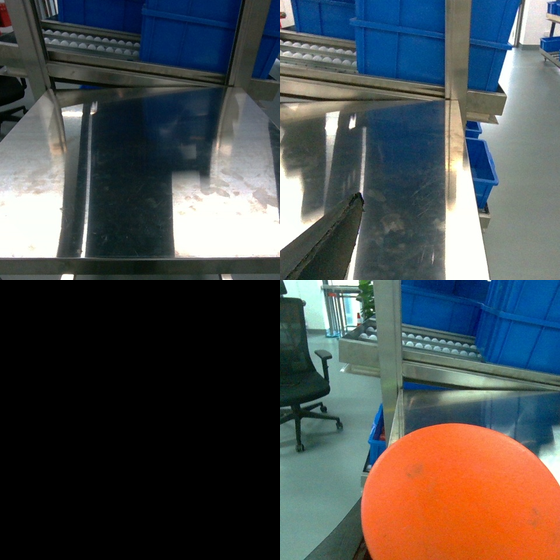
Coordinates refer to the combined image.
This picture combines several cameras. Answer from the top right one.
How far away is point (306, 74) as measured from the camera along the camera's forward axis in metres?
0.801

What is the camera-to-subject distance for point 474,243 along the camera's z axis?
1.041 feet

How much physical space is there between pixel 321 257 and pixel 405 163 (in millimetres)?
404

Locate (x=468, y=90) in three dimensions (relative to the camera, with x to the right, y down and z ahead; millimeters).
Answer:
(153, -156, 794)

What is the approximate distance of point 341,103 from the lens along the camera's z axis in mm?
753

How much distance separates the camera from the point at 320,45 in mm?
1177

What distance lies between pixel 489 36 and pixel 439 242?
0.619 meters

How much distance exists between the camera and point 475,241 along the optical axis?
1.050 ft

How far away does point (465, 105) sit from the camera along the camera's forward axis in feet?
2.467

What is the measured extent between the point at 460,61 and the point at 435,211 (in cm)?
45.5

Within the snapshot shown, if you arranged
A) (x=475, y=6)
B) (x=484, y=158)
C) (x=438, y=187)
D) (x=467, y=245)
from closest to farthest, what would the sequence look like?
(x=467, y=245) < (x=438, y=187) < (x=475, y=6) < (x=484, y=158)

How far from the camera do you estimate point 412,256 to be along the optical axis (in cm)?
30.8

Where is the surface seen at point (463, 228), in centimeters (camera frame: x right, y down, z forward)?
(5.9, 11.9, 33.9)

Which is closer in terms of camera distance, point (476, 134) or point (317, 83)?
point (317, 83)

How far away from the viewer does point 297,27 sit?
47.89 inches

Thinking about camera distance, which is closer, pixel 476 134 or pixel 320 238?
pixel 320 238

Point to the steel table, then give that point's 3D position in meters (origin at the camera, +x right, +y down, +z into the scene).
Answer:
(397,176), at (-0.038, 0.063, 0.447)

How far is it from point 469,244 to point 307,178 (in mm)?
293
